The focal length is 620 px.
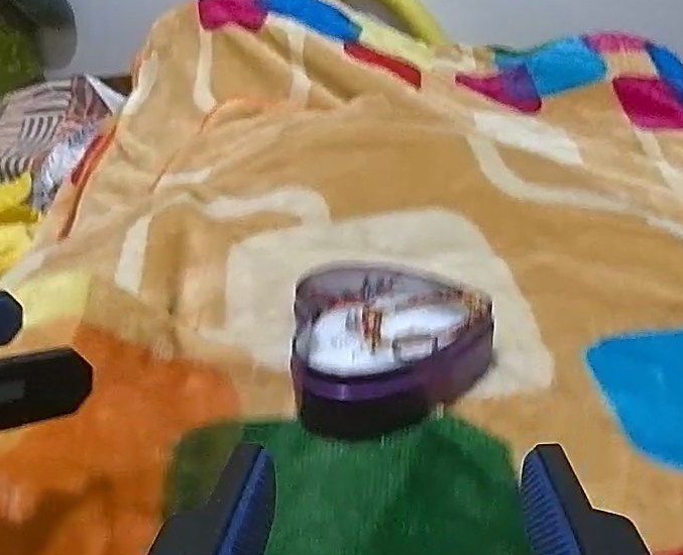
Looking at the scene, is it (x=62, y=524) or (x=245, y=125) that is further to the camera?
(x=245, y=125)

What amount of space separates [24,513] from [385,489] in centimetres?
14.9

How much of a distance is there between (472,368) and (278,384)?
0.09 meters

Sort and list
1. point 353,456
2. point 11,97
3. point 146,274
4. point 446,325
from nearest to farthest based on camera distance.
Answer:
point 353,456 < point 446,325 < point 146,274 < point 11,97

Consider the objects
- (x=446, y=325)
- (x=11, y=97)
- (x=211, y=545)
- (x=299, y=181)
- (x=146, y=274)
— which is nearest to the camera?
(x=211, y=545)

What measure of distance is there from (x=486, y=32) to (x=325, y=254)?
1.27 meters

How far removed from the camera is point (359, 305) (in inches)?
12.64

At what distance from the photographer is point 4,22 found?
1.54 metres

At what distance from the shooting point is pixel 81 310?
1.025ft

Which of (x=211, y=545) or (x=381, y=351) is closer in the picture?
(x=211, y=545)

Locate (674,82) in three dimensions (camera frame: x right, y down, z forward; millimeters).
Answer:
(421, -257, 692)

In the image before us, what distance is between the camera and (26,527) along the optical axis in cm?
21.2

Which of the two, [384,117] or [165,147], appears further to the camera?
[165,147]

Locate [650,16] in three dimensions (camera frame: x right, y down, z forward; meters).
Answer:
(0.741, -0.652, 1.302)

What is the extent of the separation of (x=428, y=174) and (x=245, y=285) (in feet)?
0.50

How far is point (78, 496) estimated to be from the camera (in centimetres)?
22.2

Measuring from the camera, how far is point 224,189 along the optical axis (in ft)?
1.49

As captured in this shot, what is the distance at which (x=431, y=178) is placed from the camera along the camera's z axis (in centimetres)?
42.5

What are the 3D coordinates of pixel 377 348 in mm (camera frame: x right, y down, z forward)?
(16, 32, 280)

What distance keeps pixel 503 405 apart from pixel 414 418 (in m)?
0.04

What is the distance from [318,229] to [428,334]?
15.0cm

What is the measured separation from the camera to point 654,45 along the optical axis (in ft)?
2.41

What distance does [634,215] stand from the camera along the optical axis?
15.82 inches
